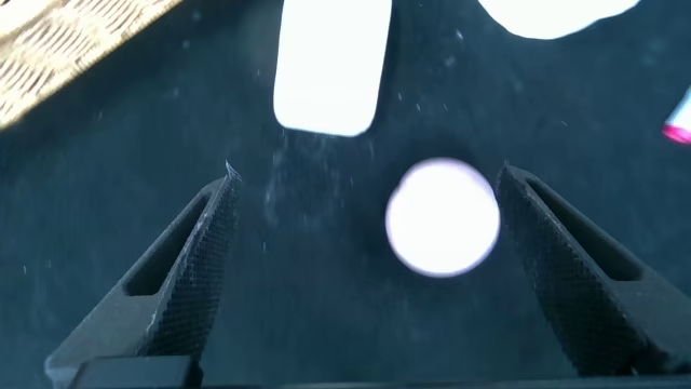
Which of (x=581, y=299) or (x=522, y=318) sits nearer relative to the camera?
(x=581, y=299)

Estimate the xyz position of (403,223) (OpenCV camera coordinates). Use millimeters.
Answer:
(37, 17, 200)

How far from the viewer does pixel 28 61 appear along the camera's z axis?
0.574 ft

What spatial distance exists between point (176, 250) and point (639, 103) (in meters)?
0.291

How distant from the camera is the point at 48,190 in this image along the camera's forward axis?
0.225 m

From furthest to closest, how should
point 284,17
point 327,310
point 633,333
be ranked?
point 327,310, point 284,17, point 633,333

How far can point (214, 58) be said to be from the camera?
0.704ft

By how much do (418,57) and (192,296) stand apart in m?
0.193

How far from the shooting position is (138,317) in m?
0.072

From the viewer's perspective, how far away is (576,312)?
0.280 ft

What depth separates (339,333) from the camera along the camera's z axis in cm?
25.3

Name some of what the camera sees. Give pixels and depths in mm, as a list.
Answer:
- soap bar (329, 70): 196 mm

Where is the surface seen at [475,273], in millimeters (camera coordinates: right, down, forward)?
(98, 58, 249)

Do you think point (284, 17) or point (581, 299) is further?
point (284, 17)

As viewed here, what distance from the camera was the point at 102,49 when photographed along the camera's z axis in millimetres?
204

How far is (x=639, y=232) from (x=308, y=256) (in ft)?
0.782

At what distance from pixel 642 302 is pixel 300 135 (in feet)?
0.611

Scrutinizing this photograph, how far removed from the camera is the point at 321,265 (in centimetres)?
24.2
